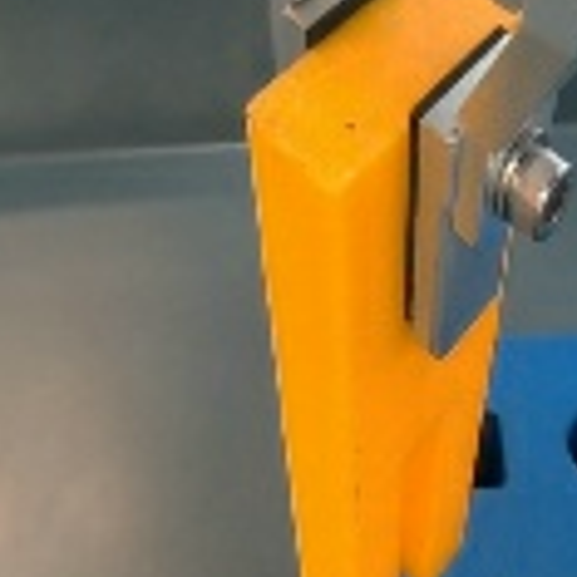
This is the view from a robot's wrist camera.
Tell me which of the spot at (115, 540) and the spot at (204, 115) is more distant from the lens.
The spot at (204, 115)

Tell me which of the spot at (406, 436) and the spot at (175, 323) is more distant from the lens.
The spot at (175, 323)

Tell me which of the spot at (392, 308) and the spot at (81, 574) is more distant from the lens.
The spot at (81, 574)

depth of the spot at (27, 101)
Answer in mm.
About 475 mm

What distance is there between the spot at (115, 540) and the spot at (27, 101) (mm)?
About 218 mm

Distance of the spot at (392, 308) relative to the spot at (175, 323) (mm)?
About 291 mm

